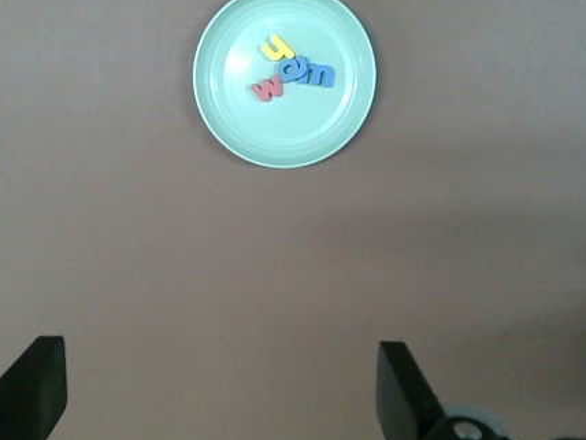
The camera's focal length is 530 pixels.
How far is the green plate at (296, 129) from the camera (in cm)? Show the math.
True span ≈ 19.8 cm
Edge pixels: (193, 76), (374, 76)
Span in pixels = 374 - 193 = 181 px
Depth = focal length · true span / span in pixels = 530 · 19.8 / 181 = 58.0 cm
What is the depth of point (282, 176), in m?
0.622
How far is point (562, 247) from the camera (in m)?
0.624
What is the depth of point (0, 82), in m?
0.617
